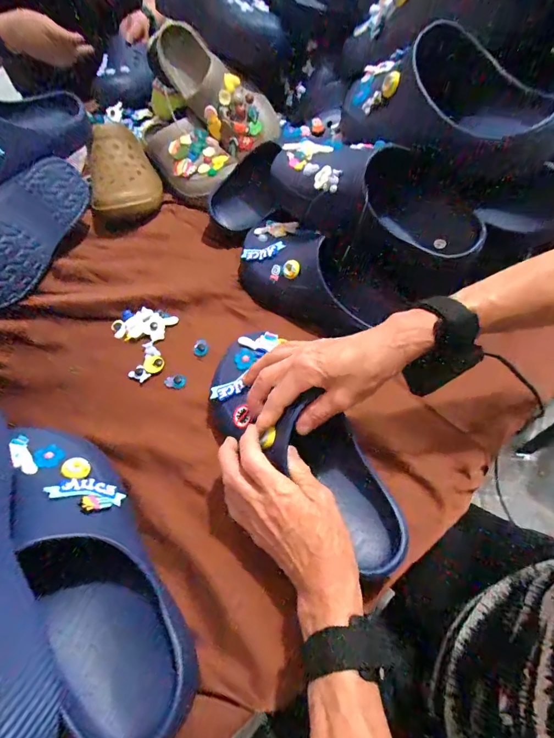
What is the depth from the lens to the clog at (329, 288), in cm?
50.9
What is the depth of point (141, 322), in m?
0.501
